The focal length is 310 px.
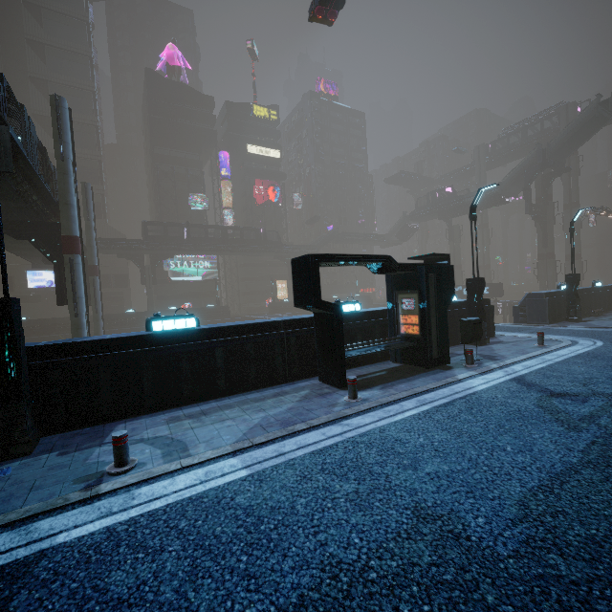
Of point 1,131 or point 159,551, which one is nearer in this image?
point 159,551

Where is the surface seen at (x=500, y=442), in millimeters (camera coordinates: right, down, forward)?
(3331, 2333, 5238)

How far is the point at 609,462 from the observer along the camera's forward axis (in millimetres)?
4473

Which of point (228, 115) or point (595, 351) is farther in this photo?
point (228, 115)

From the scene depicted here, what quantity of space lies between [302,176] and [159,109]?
106ft

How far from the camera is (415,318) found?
10555 mm

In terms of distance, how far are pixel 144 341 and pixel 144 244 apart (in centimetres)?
4386

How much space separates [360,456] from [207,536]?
2.55m

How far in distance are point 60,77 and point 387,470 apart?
249ft

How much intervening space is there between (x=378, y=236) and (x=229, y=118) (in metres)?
39.8

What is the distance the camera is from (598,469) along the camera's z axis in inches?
171

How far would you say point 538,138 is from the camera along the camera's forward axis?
5828 centimetres

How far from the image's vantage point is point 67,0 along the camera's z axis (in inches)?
2078

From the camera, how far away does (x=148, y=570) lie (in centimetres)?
315

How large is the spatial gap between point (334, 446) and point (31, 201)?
19030 millimetres

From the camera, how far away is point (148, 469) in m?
5.04

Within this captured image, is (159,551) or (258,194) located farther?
(258,194)

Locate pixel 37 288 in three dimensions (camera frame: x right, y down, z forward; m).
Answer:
(-43.91, -2.90, 50.09)

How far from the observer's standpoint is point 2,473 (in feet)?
17.2

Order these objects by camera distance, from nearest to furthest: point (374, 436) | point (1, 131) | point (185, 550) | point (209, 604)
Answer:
1. point (209, 604)
2. point (185, 550)
3. point (374, 436)
4. point (1, 131)

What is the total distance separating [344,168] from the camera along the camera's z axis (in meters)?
75.5

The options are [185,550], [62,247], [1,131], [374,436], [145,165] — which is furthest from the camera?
[145,165]

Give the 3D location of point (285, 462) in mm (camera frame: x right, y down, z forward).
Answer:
(-339, 2575, 5039)
